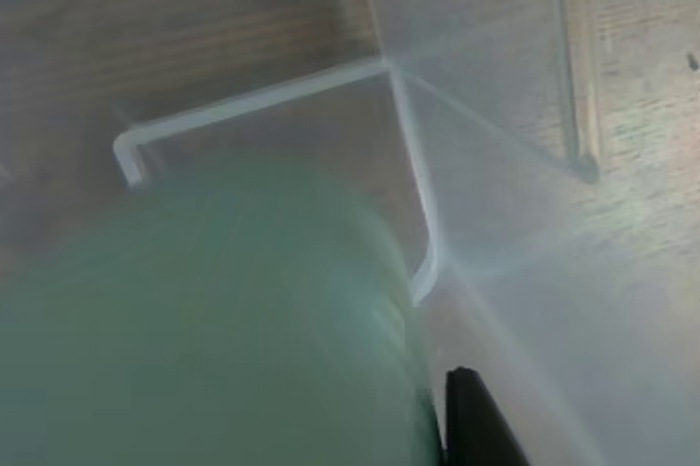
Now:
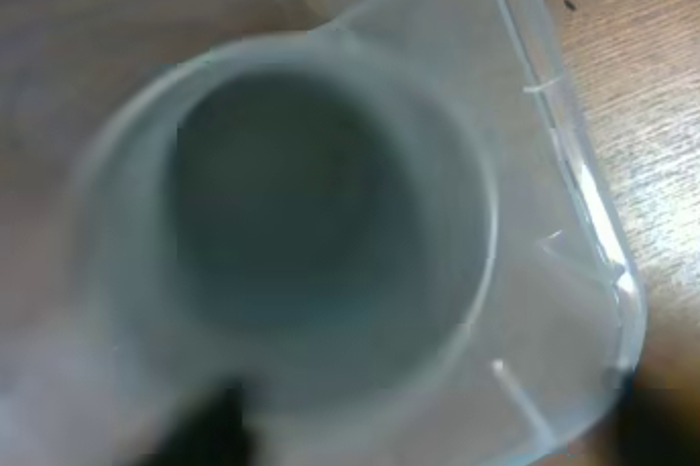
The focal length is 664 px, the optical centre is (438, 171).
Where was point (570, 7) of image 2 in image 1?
[693, 64]
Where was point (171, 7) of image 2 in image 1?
out of view
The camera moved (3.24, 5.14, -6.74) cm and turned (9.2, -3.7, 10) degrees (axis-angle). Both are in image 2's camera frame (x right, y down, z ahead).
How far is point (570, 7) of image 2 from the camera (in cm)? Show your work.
Same point in image 1: (693, 64)
Lens distortion: small
Corrected for the turn = (693, 64) rotated by (-9.2, 3.7, -10) degrees = (725, 123)
Disparity in x = 725 - 570 = 155 px
Pixels from centre = 725 - 438 = 287 px
Depth = (focal length * move right - pixels from centre * move ahead) / disparity = (664 * 3.24 - 287 * (-6.74)) / 155 = (2151.36 - (-1934.38)) / 155 = 4085.74 / 155 = 26.4 cm
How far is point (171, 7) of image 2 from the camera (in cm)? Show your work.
Same point in image 1: out of view, so can't triangulate
Depth by eye: about 22.6 cm
